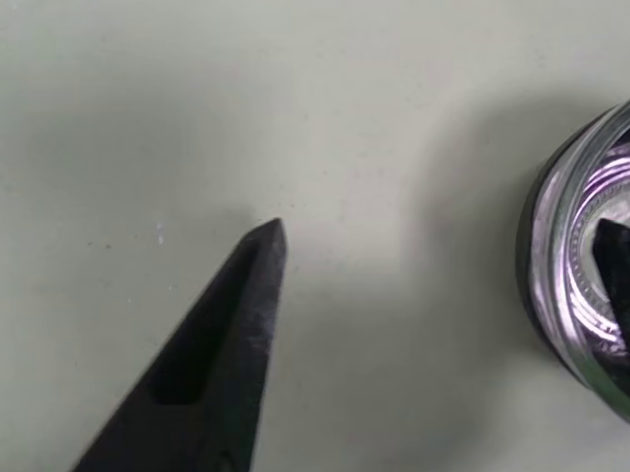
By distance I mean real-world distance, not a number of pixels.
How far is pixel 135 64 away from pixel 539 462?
0.160m

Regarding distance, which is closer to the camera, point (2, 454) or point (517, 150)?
point (517, 150)

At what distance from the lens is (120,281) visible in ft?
0.530

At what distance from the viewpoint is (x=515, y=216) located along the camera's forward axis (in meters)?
0.143

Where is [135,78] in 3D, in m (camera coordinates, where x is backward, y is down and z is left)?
(-0.162, -0.044, 0.049)

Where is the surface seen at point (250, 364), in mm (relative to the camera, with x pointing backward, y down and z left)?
(-95, 22, 11)

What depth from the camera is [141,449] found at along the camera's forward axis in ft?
0.231

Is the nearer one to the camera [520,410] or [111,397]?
[520,410]

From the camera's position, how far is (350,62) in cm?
15.1

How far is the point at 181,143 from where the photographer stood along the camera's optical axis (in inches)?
6.27

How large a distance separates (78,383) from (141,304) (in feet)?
0.096

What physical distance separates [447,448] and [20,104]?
0.155m

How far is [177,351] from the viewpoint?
87 millimetres

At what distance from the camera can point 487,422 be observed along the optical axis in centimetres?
14.3

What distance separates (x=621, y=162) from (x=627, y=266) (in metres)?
0.043

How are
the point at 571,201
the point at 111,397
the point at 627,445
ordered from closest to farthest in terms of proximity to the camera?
1. the point at 571,201
2. the point at 627,445
3. the point at 111,397

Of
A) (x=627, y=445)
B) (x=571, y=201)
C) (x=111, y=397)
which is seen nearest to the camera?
(x=571, y=201)

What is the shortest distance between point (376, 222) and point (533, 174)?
0.150 feet

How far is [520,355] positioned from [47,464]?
0.457 feet

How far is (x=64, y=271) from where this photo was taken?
164 millimetres

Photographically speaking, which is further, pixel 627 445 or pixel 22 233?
pixel 22 233

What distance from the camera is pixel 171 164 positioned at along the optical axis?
160 mm

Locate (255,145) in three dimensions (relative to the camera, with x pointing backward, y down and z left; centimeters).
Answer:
(-15.5, -2.5, 1.6)
